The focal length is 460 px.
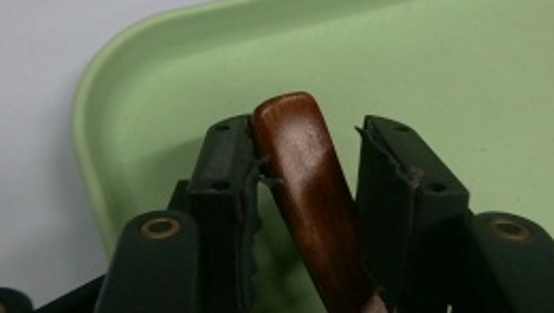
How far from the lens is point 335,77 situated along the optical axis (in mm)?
146

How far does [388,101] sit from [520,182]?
0.047 metres

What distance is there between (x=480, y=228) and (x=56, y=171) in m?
0.100

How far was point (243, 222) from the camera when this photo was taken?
3.10 inches

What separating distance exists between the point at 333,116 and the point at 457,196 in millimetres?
69

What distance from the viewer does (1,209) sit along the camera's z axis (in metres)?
0.111

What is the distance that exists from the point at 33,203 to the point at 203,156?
0.183 ft

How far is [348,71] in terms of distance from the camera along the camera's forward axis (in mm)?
147

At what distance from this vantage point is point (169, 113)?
0.129 meters

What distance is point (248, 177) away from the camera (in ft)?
0.282

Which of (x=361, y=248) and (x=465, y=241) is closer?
(x=465, y=241)

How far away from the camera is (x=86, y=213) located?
115 mm

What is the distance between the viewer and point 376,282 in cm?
8.9

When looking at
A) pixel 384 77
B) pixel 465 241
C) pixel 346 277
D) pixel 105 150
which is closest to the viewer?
pixel 465 241

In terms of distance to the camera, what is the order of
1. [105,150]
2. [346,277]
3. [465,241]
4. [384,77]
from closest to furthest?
[465,241] < [346,277] < [105,150] < [384,77]

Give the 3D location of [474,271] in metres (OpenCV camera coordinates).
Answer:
(0.029, 0.017, 0.069)

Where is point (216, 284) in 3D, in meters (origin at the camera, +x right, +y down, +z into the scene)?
(-0.010, 0.021, 0.077)

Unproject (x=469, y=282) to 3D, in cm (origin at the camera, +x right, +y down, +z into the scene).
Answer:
(2.8, 1.9, 7.0)

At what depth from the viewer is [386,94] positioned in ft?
0.481

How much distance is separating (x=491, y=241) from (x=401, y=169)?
0.019 m

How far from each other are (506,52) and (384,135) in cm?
10.1

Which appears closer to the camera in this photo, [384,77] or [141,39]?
[141,39]

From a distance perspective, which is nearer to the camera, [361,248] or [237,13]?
[361,248]
